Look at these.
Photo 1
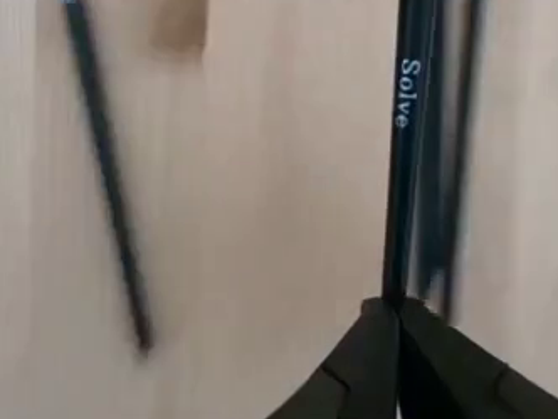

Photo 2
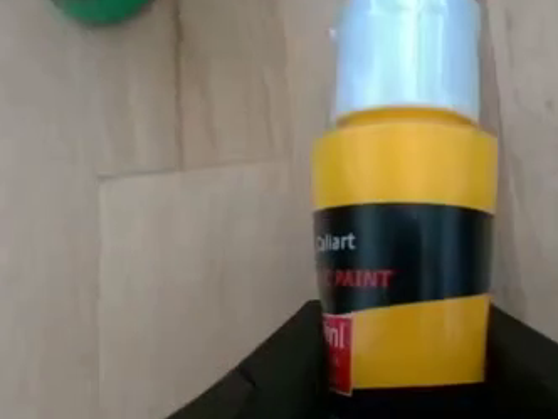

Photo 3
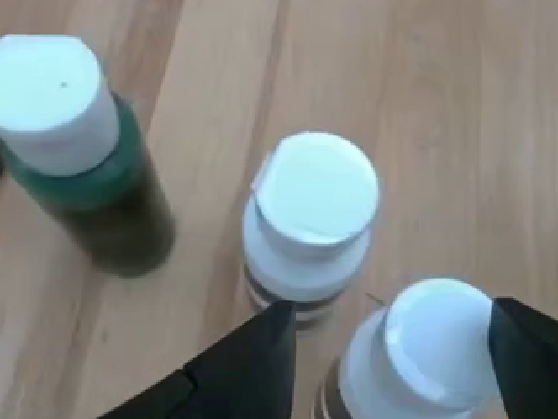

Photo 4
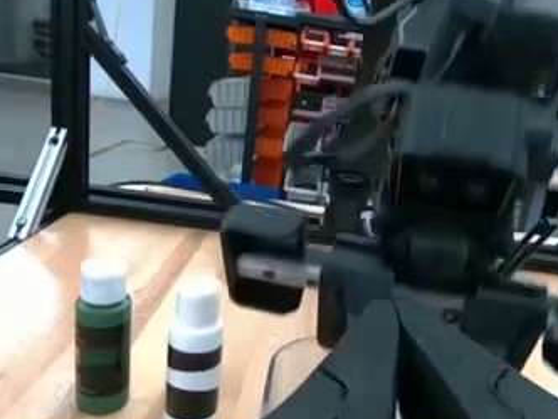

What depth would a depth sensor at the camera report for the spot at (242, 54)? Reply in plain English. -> The camera is 253.6cm from the spot at (242, 54).
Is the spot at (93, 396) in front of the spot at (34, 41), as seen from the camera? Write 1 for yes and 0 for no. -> 1
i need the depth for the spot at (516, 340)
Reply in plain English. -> About 20.5cm.
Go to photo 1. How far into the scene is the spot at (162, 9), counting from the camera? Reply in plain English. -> I'd say 16.5cm.
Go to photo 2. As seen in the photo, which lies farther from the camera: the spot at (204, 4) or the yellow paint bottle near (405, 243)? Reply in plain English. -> That's the spot at (204, 4).
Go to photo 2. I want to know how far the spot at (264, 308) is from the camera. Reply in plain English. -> That's 11.7cm.
